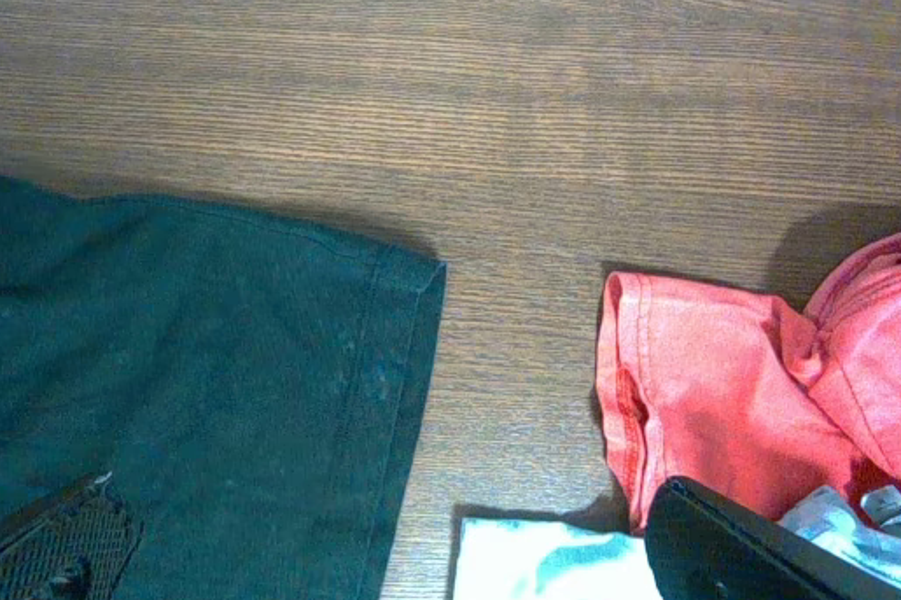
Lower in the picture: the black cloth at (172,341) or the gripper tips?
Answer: the gripper tips
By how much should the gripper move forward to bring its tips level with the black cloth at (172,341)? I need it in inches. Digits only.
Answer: 5.7
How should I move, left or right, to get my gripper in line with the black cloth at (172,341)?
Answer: left
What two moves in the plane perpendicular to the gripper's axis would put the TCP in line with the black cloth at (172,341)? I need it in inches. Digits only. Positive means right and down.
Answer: (-3.7, 2.0)
